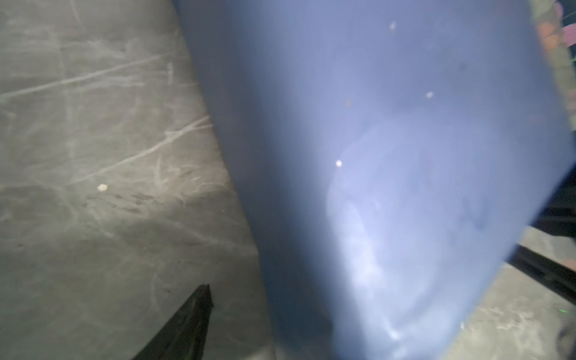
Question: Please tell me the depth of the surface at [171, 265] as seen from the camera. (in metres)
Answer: 0.095

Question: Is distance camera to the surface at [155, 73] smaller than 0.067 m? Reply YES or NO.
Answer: NO

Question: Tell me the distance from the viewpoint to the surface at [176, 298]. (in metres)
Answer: 0.094

